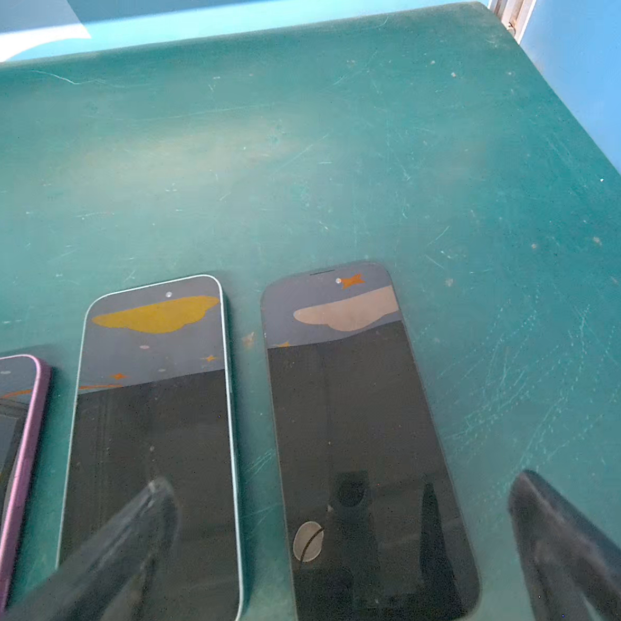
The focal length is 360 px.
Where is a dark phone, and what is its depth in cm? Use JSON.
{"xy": [384, 572], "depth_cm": 13.7}
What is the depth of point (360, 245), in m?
0.214
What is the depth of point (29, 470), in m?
0.157
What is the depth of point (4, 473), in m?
0.155
